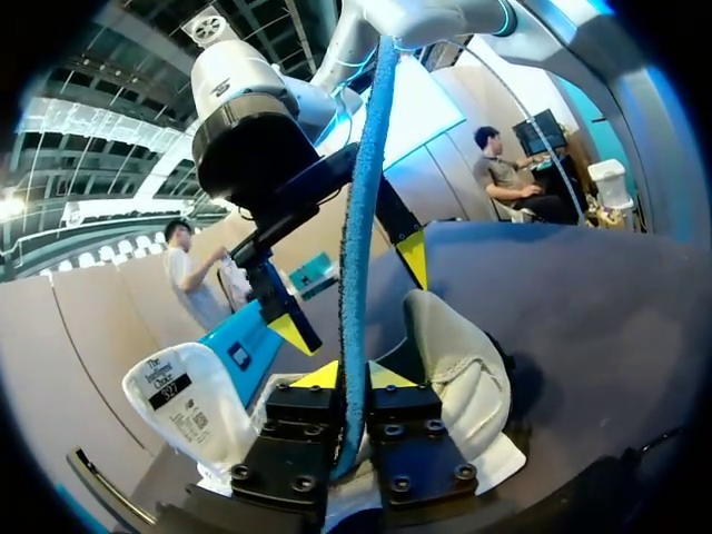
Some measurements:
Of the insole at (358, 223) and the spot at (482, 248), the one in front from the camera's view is the insole at (358, 223).
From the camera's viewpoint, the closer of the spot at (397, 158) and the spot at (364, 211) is the spot at (364, 211).
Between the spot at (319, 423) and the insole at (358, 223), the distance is 0.07 m.
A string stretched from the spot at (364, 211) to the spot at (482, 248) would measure 0.43 m.
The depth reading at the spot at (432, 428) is 0.06 m.
